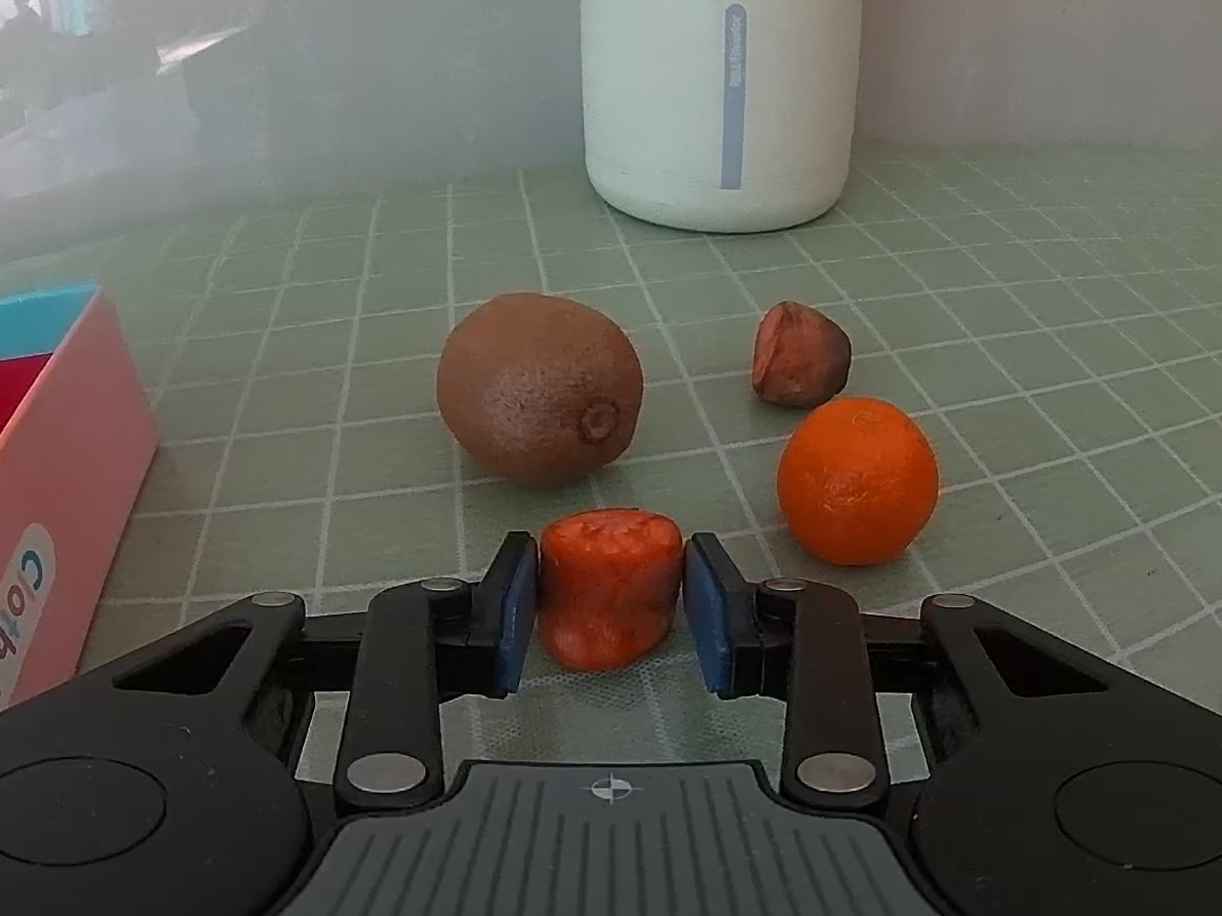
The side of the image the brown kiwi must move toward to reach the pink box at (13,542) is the left.
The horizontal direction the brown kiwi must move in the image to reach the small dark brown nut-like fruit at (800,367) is right.
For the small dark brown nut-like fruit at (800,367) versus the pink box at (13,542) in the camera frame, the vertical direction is up.
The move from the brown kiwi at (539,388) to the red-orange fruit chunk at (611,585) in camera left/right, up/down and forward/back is 1.7 cm right, 3.4 cm down and 4.3 cm back.
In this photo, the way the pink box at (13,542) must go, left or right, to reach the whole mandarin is right.
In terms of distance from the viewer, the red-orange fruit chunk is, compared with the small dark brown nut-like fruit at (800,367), closer.
